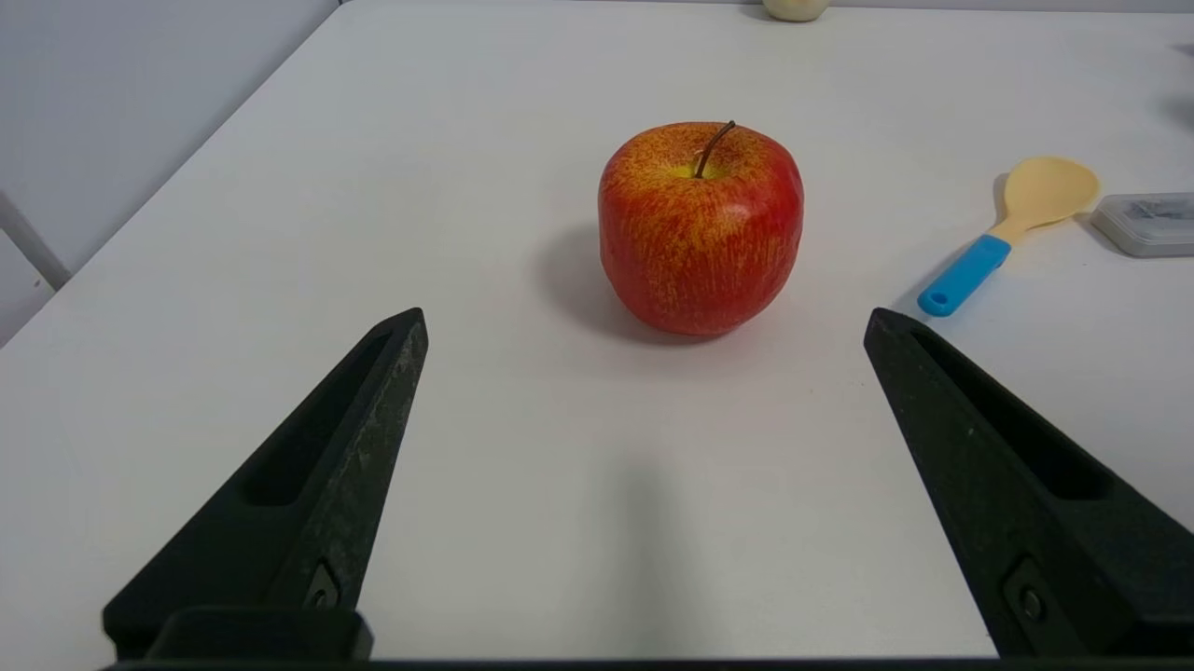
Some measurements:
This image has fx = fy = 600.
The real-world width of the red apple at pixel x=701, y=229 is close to 7.1 cm.
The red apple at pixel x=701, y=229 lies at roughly 19.7 cm from the camera.
